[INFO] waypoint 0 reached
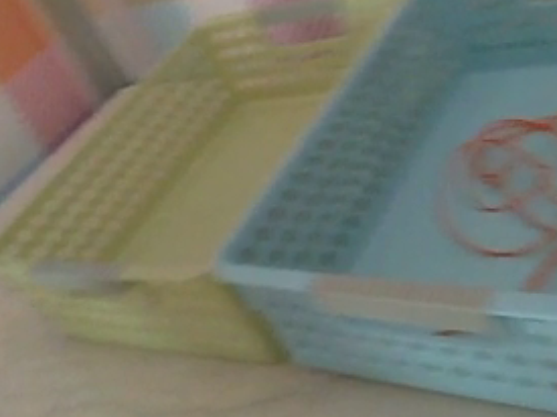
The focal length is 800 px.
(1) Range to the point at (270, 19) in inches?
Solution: About 24.7 in
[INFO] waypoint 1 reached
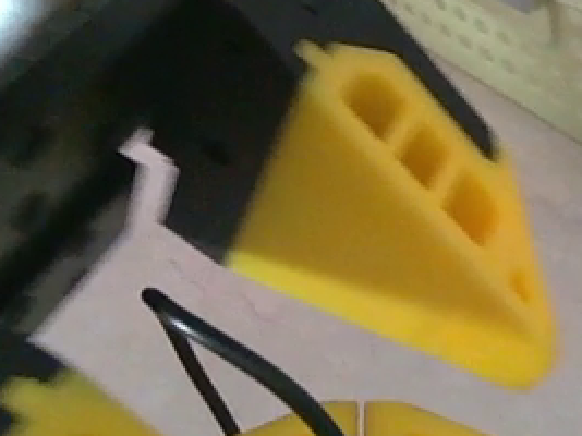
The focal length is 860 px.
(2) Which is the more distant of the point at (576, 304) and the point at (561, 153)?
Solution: The point at (561, 153)
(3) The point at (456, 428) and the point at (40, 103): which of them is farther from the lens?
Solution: The point at (40, 103)
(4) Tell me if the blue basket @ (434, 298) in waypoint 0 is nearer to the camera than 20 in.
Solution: Yes
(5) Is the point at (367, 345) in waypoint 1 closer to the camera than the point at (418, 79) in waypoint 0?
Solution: Yes
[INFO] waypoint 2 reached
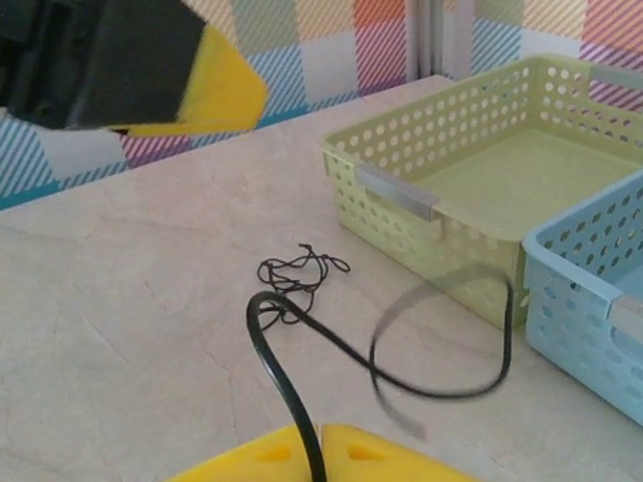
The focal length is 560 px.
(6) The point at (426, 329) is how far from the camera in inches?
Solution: About 15.1 in
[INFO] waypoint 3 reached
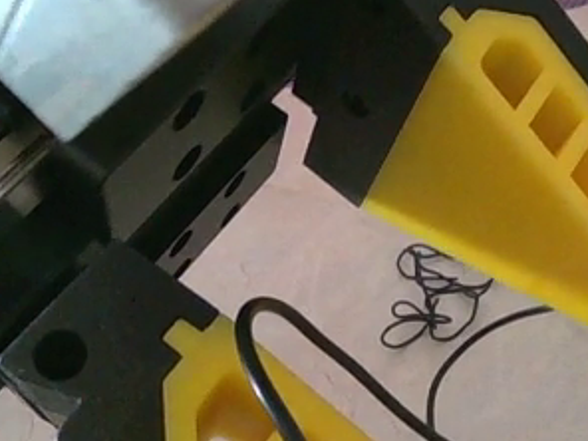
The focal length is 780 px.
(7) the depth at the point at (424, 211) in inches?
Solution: About 5.9 in
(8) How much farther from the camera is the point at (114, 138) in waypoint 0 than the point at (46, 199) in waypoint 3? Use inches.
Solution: 18.9 in
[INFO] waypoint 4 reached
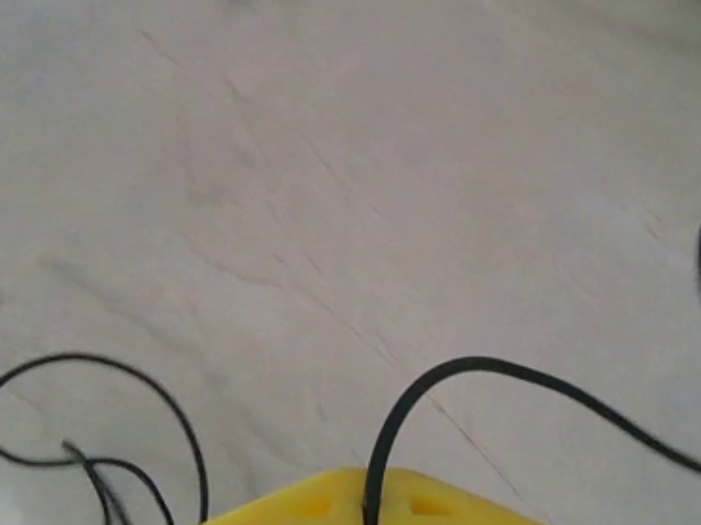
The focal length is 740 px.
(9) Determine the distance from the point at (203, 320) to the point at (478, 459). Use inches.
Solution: About 3.4 in
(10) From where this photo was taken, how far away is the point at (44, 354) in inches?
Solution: About 8.6 in
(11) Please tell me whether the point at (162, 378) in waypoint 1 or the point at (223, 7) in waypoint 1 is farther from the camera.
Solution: The point at (162, 378) in waypoint 1
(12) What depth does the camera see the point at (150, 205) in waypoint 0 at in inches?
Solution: About 24.2 in
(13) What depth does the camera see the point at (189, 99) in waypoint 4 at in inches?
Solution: About 10.2 in
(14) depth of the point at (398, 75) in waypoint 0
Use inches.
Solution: About 19.9 in
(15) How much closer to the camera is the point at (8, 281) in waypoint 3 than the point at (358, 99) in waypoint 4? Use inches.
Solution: 5.3 in
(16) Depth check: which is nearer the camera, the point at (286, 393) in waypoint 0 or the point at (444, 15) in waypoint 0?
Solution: The point at (286, 393) in waypoint 0
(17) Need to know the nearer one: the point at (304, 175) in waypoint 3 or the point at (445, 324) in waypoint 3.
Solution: The point at (445, 324) in waypoint 3
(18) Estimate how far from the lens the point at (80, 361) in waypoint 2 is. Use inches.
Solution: About 15.3 in
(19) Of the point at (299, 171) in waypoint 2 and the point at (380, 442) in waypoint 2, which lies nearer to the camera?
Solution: The point at (380, 442) in waypoint 2
